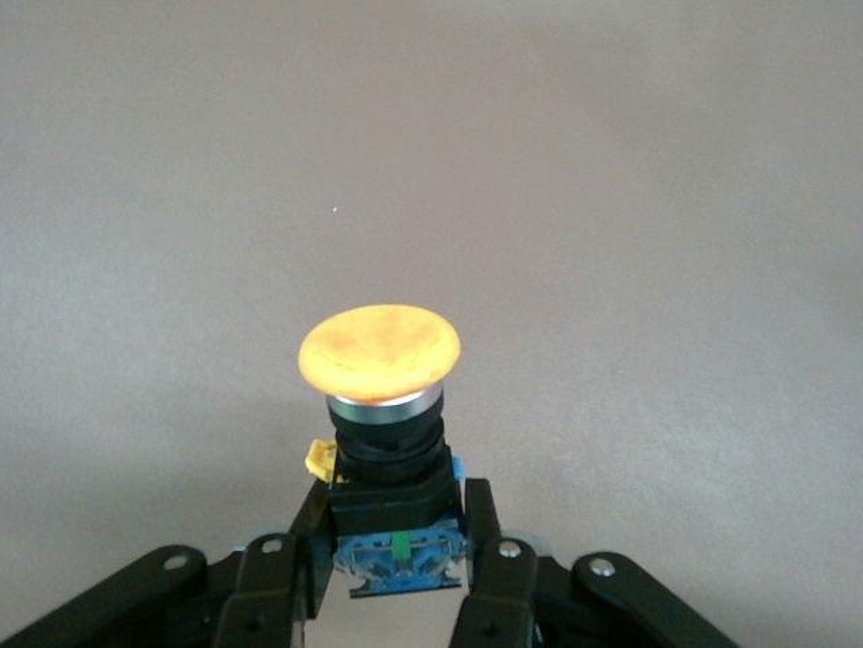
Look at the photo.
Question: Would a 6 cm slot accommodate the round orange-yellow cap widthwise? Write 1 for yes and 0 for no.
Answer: 1

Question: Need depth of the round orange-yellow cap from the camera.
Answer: about 12.1 cm

